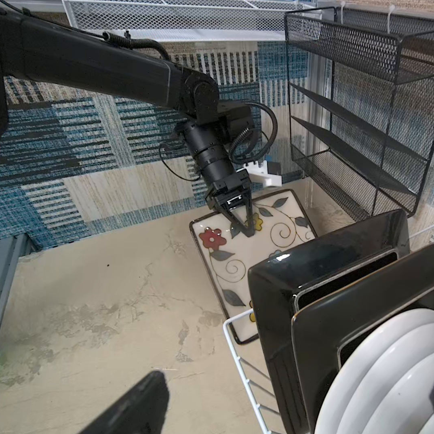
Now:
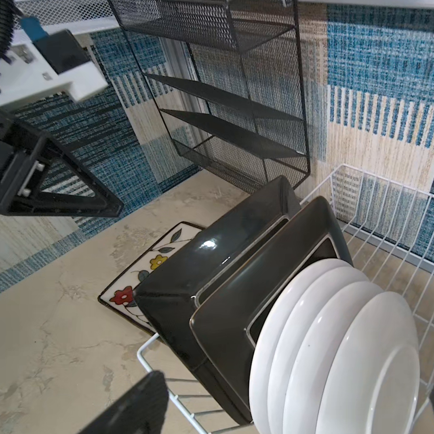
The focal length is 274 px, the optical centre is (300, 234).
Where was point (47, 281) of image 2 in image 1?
[160, 230]
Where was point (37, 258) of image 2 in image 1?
[157, 209]
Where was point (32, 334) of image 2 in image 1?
[139, 269]
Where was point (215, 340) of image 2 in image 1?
[308, 345]
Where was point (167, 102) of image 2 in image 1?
[296, 111]
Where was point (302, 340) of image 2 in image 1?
[392, 385]
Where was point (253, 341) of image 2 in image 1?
[340, 362]
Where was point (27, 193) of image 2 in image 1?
moved
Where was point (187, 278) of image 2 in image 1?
[295, 276]
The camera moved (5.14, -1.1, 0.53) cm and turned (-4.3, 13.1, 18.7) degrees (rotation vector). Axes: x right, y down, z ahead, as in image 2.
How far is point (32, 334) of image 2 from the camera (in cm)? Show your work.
Match in image 1: (139, 269)
Lens distortion: small, but non-square pixels can throw off triangulation
Depth ≈ 45.8 cm
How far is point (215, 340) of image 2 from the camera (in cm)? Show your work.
Match in image 1: (308, 345)
Lens distortion: small, but non-square pixels can throw off triangulation
Depth ≈ 23.4 cm
